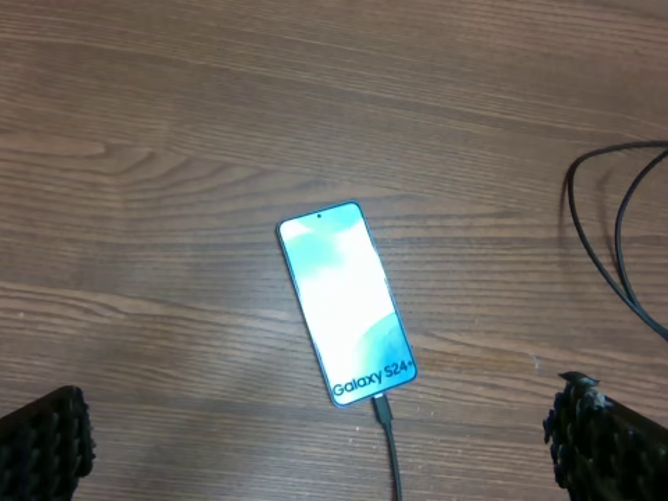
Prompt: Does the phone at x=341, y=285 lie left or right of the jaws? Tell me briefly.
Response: right

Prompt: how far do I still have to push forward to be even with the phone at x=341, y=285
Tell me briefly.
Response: Roughly 25.3 centimetres.

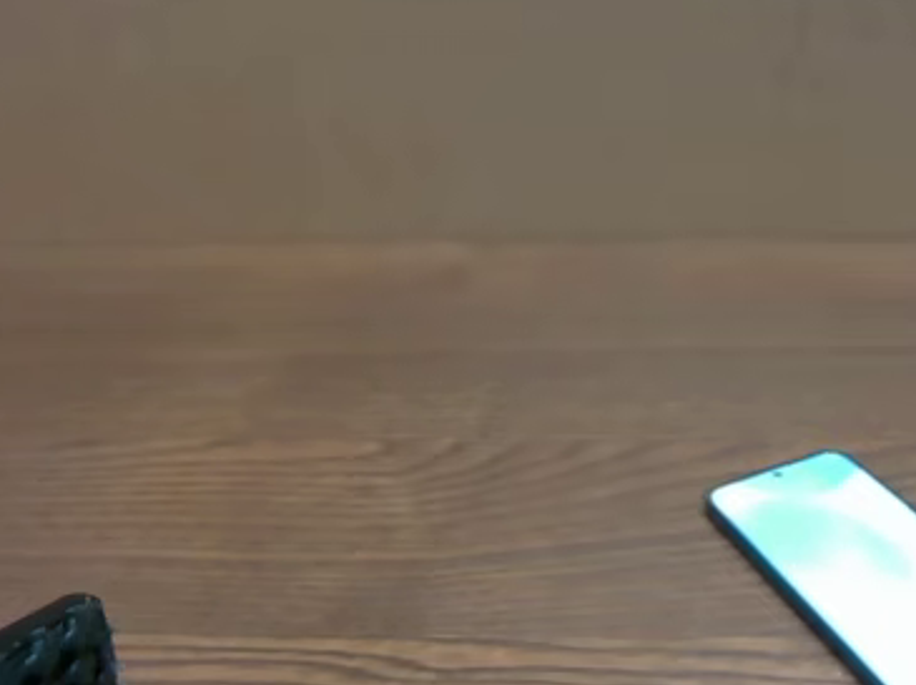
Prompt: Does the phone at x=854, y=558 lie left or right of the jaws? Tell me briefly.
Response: right

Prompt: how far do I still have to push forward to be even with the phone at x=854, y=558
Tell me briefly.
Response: Roughly 18.0 centimetres.

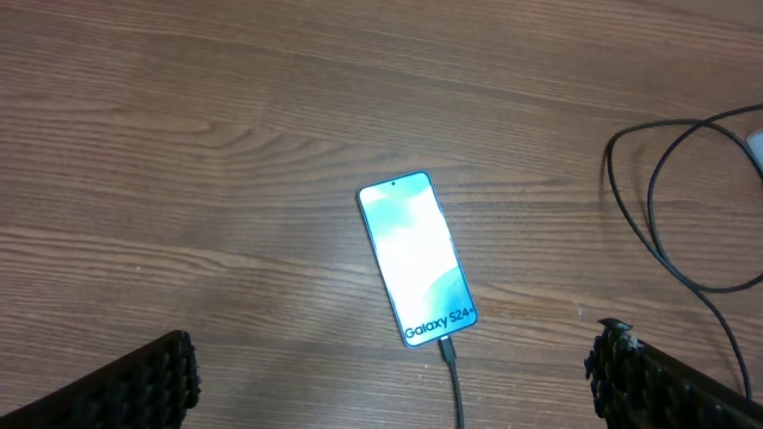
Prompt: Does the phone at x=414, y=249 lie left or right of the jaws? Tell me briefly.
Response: right

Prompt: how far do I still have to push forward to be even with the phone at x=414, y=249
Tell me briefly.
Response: Roughly 25.0 centimetres.

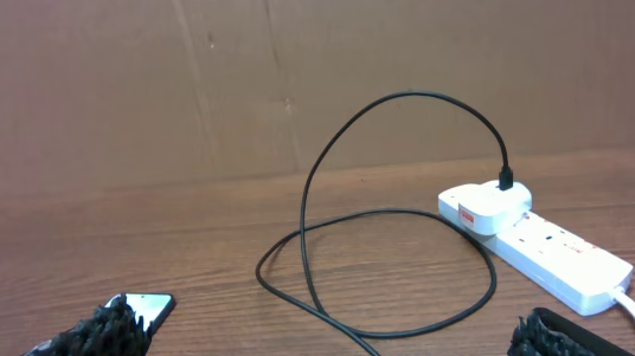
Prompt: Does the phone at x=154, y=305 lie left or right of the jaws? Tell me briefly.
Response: left

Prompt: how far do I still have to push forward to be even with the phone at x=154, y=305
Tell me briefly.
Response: Roughly 22.5 centimetres.

